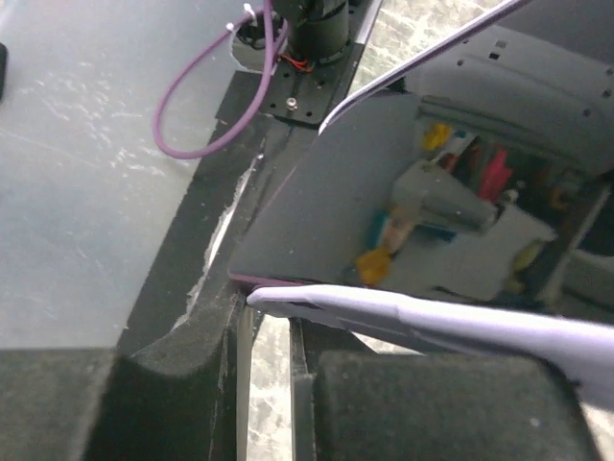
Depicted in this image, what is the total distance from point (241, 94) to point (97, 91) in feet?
0.586

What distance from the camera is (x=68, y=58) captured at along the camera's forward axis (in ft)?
1.642

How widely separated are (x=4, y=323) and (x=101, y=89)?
10.84 inches

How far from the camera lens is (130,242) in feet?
1.322

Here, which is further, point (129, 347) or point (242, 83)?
point (242, 83)

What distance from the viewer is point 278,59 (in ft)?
1.480

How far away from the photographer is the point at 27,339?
1.248ft

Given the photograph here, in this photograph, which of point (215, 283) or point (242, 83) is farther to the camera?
point (242, 83)

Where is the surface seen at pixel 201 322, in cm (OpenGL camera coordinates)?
(-2.4, -2.1, -9.6)

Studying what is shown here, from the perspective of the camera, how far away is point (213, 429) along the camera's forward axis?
0.066 m

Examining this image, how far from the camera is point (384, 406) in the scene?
0.032 metres

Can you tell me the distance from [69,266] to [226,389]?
392mm

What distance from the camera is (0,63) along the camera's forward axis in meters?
0.483

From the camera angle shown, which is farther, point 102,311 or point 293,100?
point 293,100

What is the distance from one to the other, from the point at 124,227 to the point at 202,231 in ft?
0.277

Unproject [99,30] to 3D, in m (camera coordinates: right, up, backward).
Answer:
(-0.263, 0.253, -0.510)

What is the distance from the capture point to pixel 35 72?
49.8 centimetres
